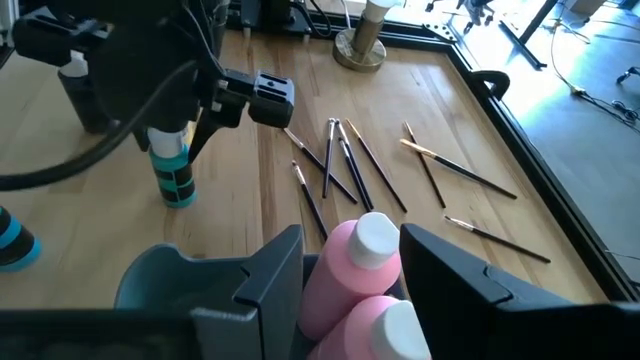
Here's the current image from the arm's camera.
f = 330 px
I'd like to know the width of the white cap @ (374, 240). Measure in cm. 3.1
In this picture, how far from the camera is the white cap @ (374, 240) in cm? 17.6
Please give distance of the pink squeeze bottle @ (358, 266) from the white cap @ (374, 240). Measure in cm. 2.2
